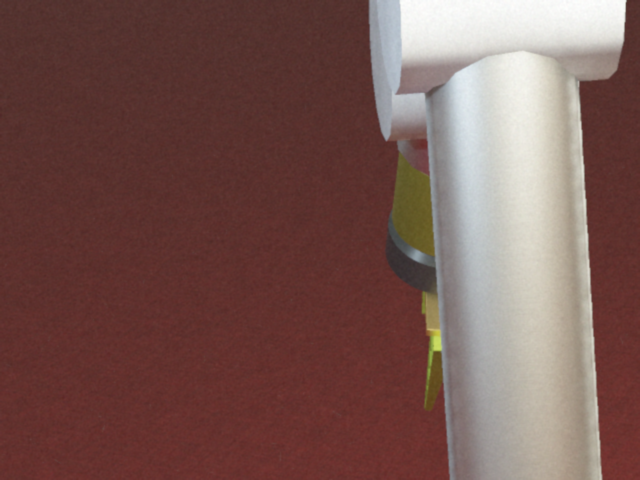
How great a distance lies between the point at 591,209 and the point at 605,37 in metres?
1.821

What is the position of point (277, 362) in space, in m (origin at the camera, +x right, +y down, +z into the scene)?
(-0.046, 0.133, 2.325)

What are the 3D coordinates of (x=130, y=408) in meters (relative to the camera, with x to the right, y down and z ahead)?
(-0.197, 0.175, 2.221)

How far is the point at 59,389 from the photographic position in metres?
2.283

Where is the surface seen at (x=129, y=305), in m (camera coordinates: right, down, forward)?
(-0.225, 0.077, 2.528)

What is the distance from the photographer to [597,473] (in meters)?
1.028

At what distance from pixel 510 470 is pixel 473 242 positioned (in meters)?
0.109

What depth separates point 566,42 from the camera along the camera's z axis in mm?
984

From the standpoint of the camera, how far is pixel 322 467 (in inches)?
80.84

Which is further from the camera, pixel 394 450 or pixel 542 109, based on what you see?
pixel 394 450

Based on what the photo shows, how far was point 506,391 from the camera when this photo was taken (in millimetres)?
1003

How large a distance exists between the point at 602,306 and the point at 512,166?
1.471m

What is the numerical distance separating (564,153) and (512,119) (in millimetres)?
32

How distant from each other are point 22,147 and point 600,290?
3.596ft

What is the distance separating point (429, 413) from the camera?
2.167 m

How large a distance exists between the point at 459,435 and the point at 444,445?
42.18 inches

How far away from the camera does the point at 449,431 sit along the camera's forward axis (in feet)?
3.401

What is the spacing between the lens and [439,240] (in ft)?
3.352

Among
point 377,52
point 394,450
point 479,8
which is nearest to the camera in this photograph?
point 479,8

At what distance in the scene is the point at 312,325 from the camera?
7.973 ft

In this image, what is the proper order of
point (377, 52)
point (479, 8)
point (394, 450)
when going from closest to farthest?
point (479, 8), point (377, 52), point (394, 450)

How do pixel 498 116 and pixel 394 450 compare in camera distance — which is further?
pixel 394 450
